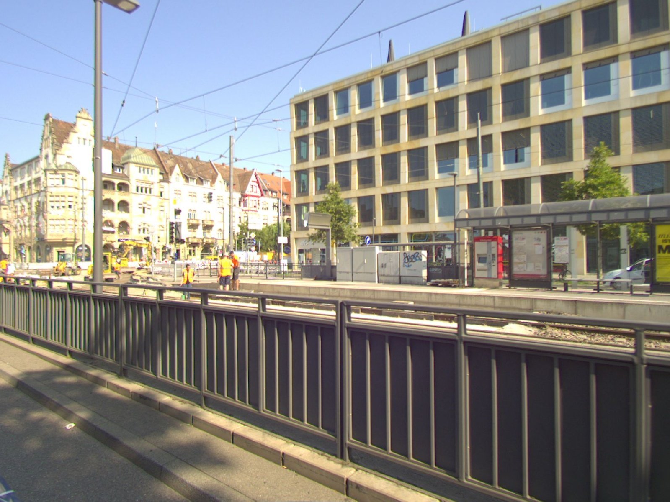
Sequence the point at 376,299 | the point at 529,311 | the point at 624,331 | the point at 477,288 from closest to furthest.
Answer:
the point at 624,331 < the point at 529,311 < the point at 376,299 < the point at 477,288

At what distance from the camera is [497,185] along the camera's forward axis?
3408 centimetres

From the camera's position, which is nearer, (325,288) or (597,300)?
(597,300)

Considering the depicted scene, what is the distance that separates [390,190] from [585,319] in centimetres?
3012

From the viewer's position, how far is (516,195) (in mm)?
33602

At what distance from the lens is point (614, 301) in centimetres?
1085

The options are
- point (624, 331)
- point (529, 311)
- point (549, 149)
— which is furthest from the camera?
point (549, 149)

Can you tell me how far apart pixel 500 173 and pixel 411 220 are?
829 centimetres

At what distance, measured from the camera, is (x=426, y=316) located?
11.1m

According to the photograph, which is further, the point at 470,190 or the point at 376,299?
the point at 470,190

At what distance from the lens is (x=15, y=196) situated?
74.8 meters

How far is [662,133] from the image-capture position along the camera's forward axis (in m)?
28.5

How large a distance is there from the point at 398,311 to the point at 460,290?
11.5 feet

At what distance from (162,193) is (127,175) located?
8.00 m

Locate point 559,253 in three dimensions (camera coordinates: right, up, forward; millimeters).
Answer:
(7904, -83, 15431)

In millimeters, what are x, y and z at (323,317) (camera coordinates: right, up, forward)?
(-310, -1681, 10916)

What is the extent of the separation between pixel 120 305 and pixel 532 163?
103 feet

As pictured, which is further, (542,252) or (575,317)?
(542,252)

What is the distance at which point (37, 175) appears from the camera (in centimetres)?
6736

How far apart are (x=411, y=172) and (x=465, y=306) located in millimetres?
27201

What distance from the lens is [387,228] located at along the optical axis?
1562 inches

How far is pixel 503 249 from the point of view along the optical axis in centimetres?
1655

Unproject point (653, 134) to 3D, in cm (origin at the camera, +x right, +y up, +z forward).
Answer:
(2054, 733, 2872)
